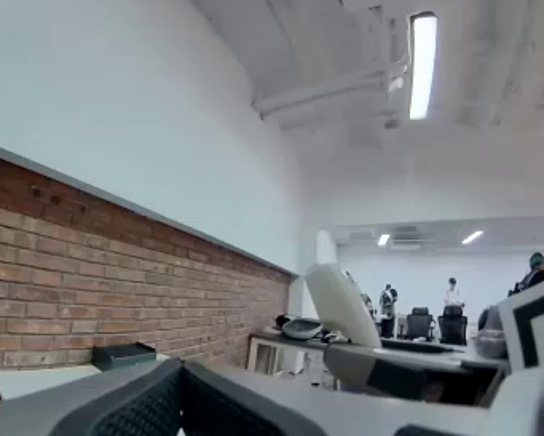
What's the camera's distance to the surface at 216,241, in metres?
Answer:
1.51 m
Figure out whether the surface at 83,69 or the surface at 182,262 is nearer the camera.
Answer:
the surface at 83,69
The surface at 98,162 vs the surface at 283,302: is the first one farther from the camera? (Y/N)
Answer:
N
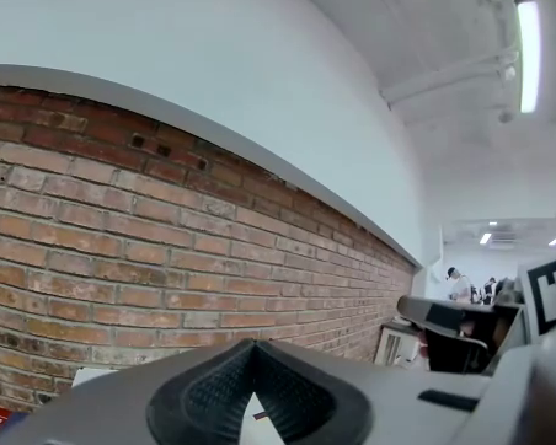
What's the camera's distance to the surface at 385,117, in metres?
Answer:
1.50 m
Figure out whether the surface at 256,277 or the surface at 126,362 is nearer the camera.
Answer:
the surface at 126,362
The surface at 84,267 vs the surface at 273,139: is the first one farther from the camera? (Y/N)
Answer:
N
